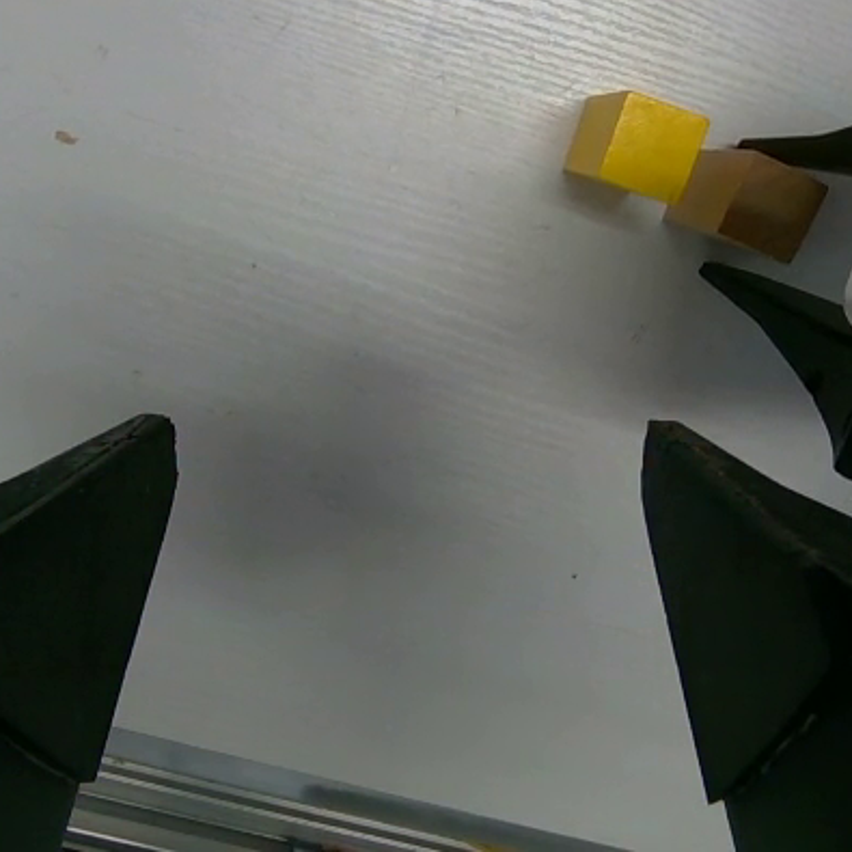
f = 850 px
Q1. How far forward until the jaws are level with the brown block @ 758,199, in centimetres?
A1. 9.7 cm

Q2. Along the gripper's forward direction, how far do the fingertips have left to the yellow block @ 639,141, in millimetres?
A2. 105 mm

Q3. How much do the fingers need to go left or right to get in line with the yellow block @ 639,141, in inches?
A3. 2.4 in to the right

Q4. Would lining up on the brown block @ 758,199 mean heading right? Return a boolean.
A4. True

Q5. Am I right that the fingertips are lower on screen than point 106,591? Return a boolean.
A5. False

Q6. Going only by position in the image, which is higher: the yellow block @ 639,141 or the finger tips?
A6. The yellow block @ 639,141

